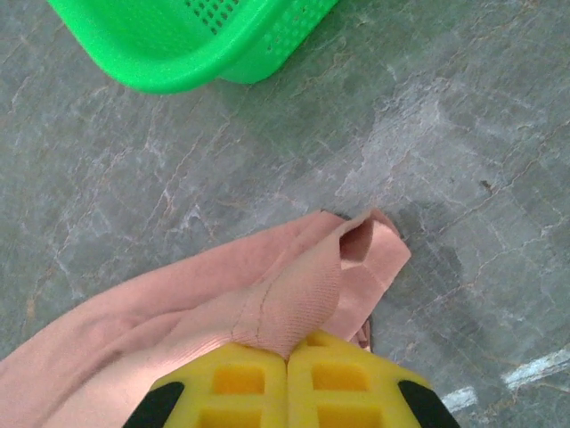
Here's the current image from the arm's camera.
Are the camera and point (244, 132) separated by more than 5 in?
yes

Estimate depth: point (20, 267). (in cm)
34.2 cm.

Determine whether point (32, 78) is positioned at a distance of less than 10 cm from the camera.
no

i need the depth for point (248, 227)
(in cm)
Roughly 25.5 cm from the viewpoint.

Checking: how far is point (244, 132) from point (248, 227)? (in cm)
Roughly 7.0 cm in a straight line.

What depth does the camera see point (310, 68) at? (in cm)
24.0 cm from the camera.

